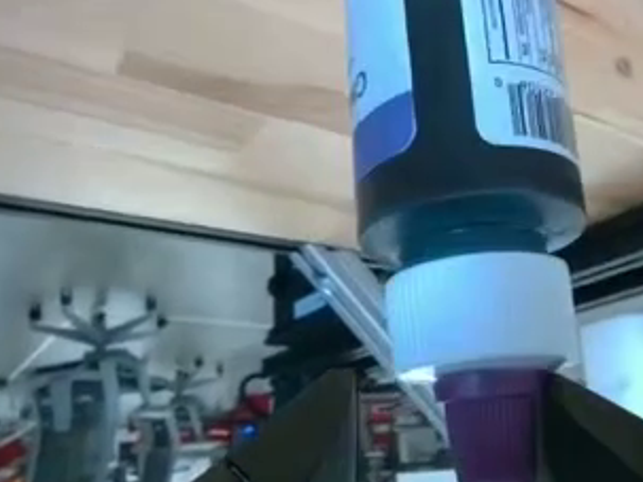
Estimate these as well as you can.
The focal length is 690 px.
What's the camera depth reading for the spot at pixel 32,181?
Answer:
9.5 inches
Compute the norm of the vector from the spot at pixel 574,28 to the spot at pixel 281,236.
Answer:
6.0 inches
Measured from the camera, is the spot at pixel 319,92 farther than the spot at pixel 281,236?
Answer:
No
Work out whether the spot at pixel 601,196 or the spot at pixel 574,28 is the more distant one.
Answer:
The spot at pixel 601,196
